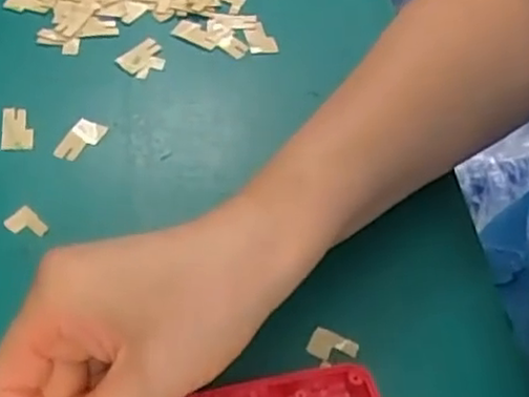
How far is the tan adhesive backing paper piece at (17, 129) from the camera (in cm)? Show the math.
Endpoints: (16, 107), (16, 151)
True size ≈ 2.2 cm
Apparent size = 151 − 107 = 44 px
Focal length ≈ 720 px
Depth = focal length × true size ÷ apparent size = 720 × 2.2 ÷ 44 = 36.0 cm
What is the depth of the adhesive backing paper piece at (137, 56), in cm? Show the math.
Endpoints: (123, 71), (161, 46)
True size ≈ 2.5 cm
Apparent size = √((161 − 123)² + (71 − 46)²) = 45 px
Depth = focal length × true size ÷ apparent size = 720 × 2.5 ÷ 45 = 40.0 cm
